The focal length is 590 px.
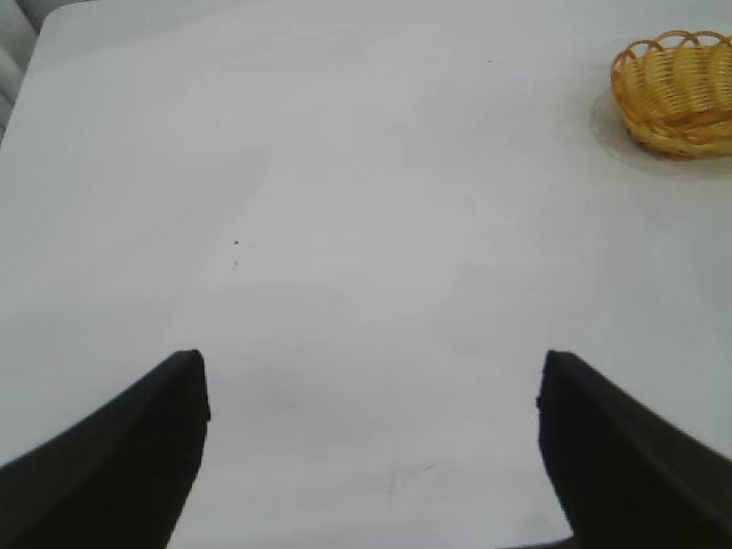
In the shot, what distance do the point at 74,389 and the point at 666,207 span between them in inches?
16.82

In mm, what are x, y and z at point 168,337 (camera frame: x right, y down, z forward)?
(-140, 54, 403)

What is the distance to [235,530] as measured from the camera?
0.333 m

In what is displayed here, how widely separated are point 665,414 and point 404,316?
166 millimetres

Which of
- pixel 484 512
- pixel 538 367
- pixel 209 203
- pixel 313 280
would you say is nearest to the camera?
pixel 484 512

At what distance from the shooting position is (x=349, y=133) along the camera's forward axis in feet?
1.650

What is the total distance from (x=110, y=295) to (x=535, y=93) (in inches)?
14.95

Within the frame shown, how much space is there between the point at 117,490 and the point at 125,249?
1.329ft

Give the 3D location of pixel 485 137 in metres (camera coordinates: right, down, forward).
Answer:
(0.091, -0.100, 0.482)

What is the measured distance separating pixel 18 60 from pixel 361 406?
2.088 ft

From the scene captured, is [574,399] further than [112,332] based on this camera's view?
No

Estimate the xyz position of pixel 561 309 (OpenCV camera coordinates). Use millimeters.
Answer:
(123, 33, 389)

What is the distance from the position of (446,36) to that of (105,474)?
0.560m

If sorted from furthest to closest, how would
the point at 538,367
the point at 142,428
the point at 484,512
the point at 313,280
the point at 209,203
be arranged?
1. the point at 209,203
2. the point at 313,280
3. the point at 538,367
4. the point at 484,512
5. the point at 142,428

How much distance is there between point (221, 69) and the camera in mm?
581

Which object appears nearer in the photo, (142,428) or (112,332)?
(142,428)

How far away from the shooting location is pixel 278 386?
37.6 centimetres

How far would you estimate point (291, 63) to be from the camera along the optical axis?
573 mm

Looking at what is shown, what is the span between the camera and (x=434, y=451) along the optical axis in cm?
34.6

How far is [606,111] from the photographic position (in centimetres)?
48.7

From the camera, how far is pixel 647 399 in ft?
1.157

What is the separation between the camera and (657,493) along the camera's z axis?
80mm

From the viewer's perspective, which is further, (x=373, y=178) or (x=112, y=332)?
(x=373, y=178)
